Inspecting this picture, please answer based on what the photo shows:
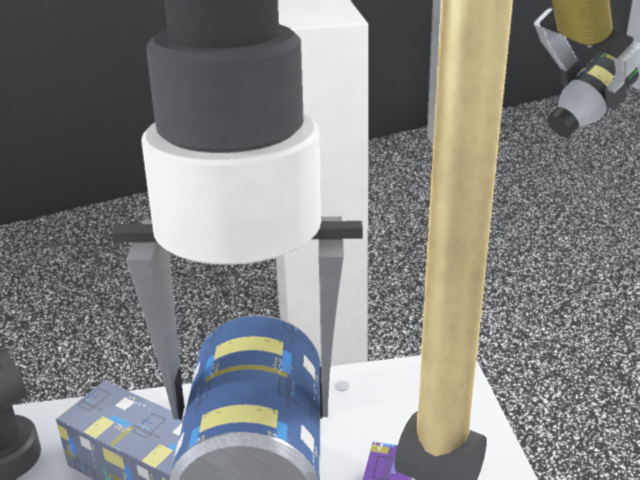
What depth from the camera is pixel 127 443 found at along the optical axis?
2.693ft

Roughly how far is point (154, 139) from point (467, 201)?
239 mm

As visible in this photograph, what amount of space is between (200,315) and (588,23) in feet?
6.252

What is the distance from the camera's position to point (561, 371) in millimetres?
2199

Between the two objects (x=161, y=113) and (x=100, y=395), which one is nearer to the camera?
(x=161, y=113)

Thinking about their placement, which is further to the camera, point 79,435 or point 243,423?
point 79,435

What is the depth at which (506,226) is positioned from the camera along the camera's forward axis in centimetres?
289.3

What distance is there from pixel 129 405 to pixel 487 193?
51.3 centimetres

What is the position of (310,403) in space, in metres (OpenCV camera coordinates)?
(-0.005, 0.086, 0.424)

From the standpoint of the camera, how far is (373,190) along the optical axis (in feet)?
10.390

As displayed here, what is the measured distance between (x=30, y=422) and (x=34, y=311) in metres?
1.710

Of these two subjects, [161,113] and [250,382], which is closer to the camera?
[161,113]

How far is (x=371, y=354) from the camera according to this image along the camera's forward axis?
7.499 ft

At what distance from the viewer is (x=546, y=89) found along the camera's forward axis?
155.38 inches

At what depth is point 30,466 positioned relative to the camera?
2.896 ft

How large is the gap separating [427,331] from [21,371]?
1.938 meters

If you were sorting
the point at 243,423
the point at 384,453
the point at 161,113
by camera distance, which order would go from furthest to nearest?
the point at 384,453 > the point at 243,423 > the point at 161,113

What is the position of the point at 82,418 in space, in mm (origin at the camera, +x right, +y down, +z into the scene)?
(-253, 190, 855)

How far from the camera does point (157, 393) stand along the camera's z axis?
992 mm

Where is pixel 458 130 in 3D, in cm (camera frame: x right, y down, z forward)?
(8.6, -6.8, 49.8)

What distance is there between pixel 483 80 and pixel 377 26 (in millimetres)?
2986

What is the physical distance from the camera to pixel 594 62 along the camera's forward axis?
0.812 metres

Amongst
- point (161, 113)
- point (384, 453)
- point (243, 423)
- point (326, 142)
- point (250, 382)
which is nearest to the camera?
point (161, 113)
